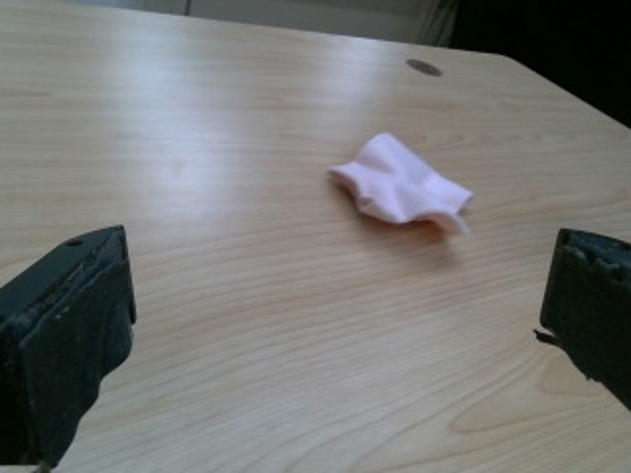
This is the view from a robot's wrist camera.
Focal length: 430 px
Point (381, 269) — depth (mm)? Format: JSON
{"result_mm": 239}
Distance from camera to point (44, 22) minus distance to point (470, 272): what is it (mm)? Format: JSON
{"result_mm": 94}
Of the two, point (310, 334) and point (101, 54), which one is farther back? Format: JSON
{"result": "point (101, 54)"}
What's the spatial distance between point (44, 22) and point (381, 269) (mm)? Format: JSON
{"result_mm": 355}
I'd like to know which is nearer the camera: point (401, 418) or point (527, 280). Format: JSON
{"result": "point (401, 418)"}
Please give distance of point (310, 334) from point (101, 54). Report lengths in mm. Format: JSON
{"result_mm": 295}
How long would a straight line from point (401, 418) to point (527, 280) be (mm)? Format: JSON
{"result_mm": 143}
